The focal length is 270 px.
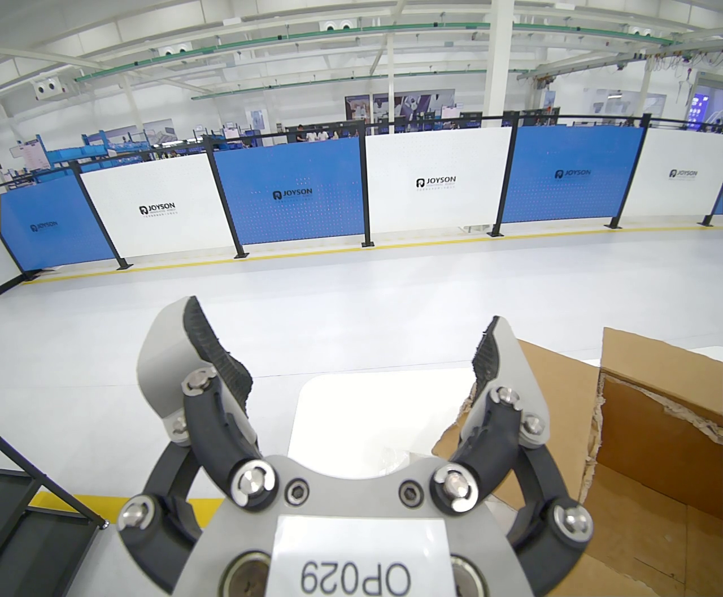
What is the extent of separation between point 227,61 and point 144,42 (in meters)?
1.997

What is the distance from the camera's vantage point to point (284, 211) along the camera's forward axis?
2.726 m

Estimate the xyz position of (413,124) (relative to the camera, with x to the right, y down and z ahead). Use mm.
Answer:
(567, -1638, 2404)

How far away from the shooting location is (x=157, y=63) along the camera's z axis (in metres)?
6.282

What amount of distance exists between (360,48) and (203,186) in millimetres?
7365

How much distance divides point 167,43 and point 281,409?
30.326ft

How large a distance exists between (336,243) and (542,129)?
2.241 m

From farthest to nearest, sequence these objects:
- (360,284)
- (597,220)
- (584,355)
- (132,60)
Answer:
(132,60), (597,220), (360,284), (584,355)

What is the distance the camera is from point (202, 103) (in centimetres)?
730.1

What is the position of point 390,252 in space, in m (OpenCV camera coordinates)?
(0.395, -0.526, 2.717)

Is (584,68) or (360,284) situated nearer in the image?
(360,284)

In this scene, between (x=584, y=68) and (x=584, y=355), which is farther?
(x=584, y=68)

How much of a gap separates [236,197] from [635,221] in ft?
14.796

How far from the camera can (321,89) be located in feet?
24.189

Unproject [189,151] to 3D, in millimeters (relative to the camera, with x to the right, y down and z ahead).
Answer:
(-1661, -1576, 2690)

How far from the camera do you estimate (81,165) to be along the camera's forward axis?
242.3 cm

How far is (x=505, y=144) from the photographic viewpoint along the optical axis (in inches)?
96.33

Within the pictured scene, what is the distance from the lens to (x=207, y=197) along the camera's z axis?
8.522 feet

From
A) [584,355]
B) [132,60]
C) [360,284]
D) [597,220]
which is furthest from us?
[132,60]

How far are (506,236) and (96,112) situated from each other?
1102.5 centimetres

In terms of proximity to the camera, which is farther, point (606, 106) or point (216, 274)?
point (606, 106)

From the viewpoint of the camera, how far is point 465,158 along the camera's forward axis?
2508 millimetres

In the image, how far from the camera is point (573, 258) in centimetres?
239.4
